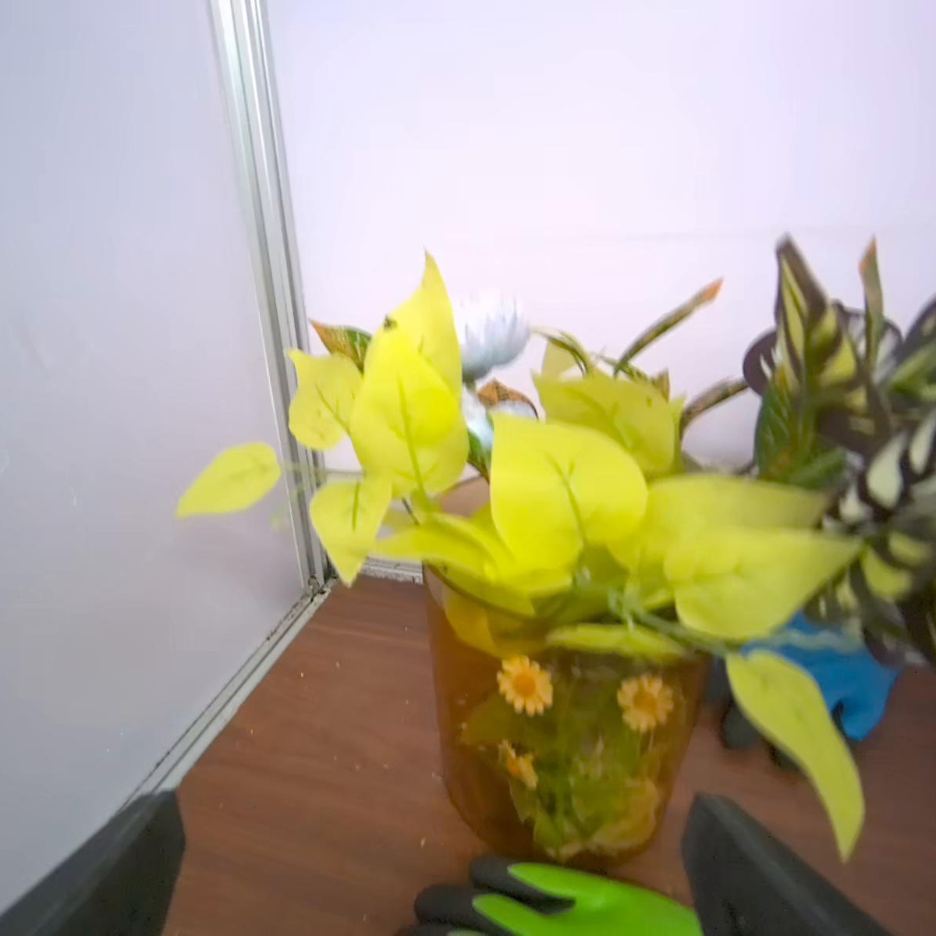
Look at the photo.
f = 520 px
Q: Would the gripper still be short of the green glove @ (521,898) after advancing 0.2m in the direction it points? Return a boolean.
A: False
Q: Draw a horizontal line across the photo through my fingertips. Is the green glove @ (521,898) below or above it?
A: Below
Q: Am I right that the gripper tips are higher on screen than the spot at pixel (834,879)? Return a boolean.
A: True
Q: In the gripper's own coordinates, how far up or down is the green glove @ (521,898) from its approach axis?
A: Down by 0.201m
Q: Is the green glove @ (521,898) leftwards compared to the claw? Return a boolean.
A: False
